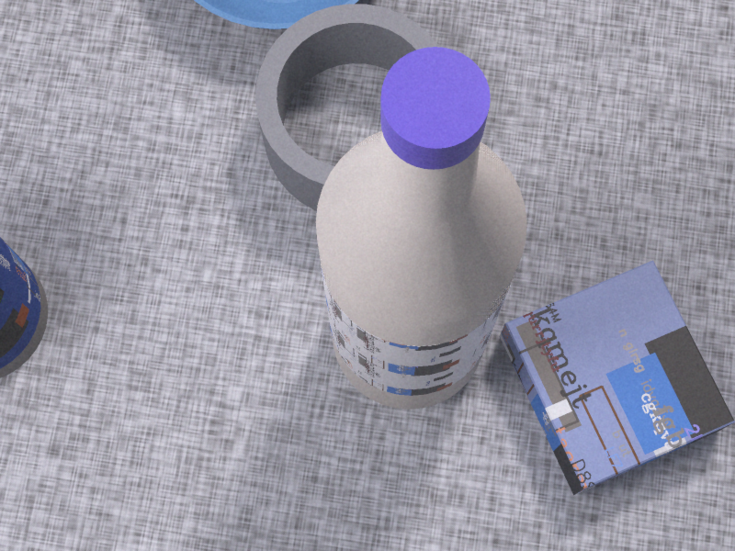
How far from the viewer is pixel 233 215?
0.664 m

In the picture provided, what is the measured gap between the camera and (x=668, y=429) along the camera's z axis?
0.603 meters

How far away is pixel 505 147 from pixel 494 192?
243 millimetres

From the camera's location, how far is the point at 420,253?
427mm

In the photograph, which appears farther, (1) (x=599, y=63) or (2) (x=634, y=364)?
(1) (x=599, y=63)

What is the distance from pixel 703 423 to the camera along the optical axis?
60.3cm

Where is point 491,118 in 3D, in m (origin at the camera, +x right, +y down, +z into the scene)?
(0.065, -0.082, 0.677)

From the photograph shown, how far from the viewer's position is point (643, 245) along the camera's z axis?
25.91 inches

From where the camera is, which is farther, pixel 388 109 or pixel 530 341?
pixel 530 341

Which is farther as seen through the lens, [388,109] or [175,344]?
[175,344]

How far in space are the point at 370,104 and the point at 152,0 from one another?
131 mm

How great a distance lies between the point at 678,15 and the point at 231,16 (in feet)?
0.778

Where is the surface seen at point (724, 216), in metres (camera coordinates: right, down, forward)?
(0.182, -0.030, 0.662)

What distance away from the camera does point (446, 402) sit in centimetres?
63.8

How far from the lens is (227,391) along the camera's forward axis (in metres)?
0.640

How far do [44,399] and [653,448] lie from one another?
295 millimetres

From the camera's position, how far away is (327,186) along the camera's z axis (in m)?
0.465

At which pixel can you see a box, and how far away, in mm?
(615,376), 609 mm
